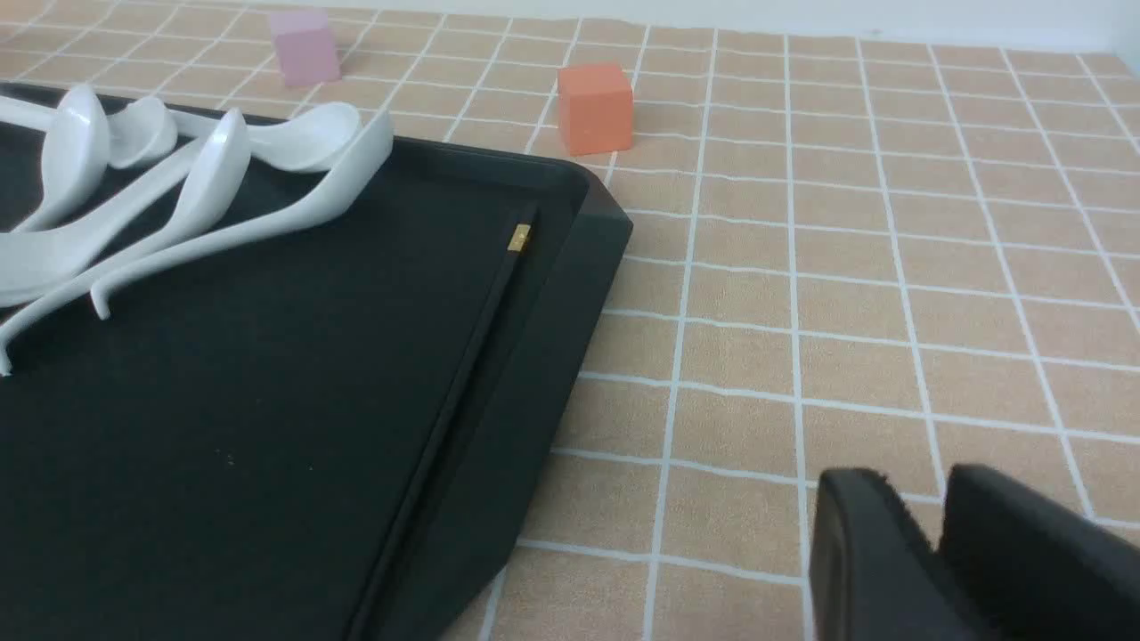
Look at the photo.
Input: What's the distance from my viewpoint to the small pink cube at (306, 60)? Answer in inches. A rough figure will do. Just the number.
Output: 20
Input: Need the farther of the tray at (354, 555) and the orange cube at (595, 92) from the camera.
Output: orange cube
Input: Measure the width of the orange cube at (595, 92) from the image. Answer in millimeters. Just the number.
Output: 40
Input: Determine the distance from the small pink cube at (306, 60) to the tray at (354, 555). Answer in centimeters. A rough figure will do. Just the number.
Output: 35
